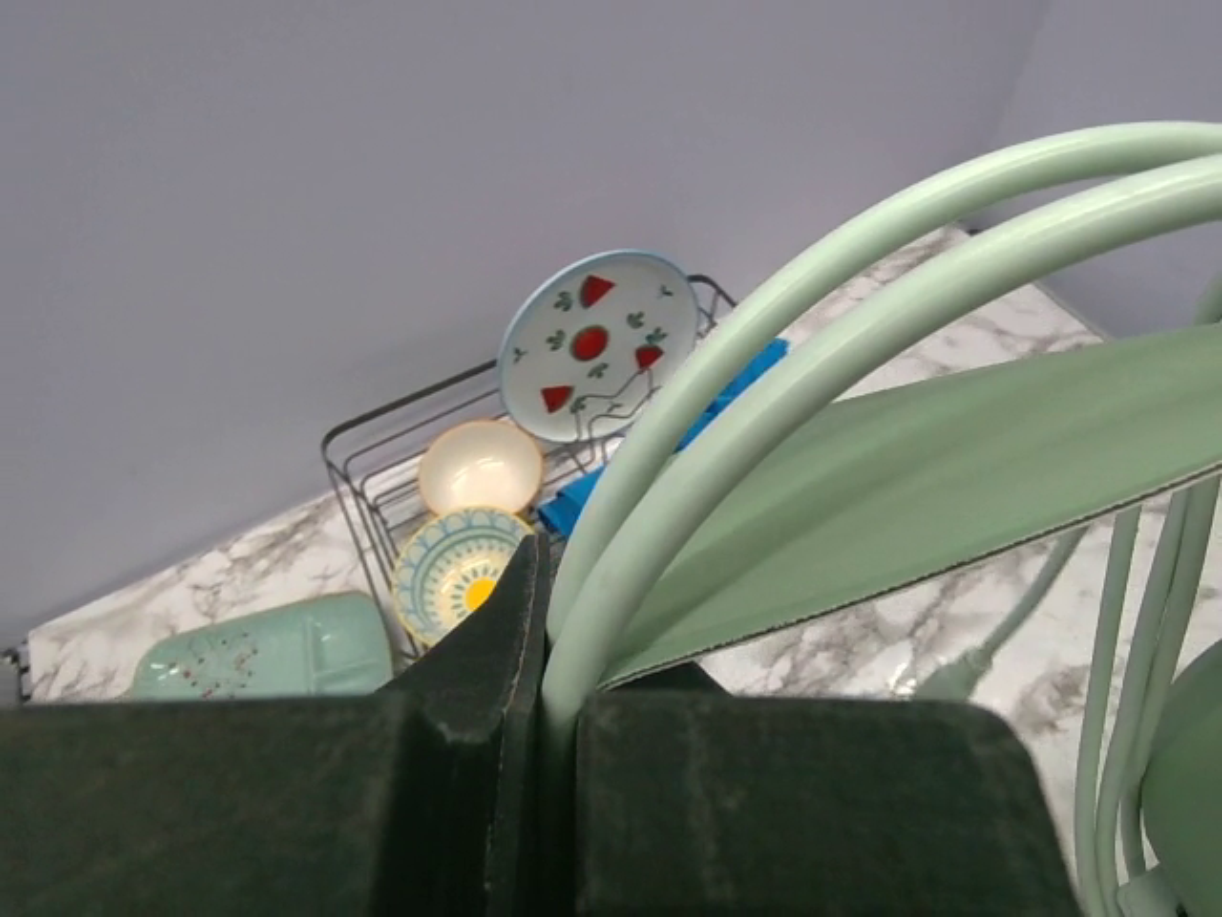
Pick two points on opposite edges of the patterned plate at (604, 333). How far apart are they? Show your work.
Real size ≈ 20.3 cm
Edges: (522, 426), (667, 260)
Size in the image = sqrt((667 - 522)^2 + (426 - 260)^2) = 220 px
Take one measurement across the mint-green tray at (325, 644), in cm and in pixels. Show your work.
Real size ≈ 20.8 cm
Edges: (150, 650), (386, 642)
Size in the image = sqrt((386 - 150)^2 + (650 - 642)^2) = 236 px
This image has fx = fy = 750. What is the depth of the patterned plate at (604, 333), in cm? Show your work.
Depth = focal length * real size / size in the image = 750 * 20.3 / 220 = 69.2 cm
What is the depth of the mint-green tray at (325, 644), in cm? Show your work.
Depth = focal length * real size / size in the image = 750 * 20.8 / 236 = 66.1 cm
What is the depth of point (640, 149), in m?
0.643
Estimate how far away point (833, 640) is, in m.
0.642
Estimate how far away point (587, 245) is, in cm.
69.3
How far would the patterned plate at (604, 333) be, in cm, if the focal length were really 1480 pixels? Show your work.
Depth = focal length * real size / size in the image = 1480 * 20.3 / 220 = 136.6 cm
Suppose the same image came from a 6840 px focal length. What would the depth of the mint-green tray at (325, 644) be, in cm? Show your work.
Depth = focal length * real size / size in the image = 6840 * 20.8 / 236 = 602.8 cm
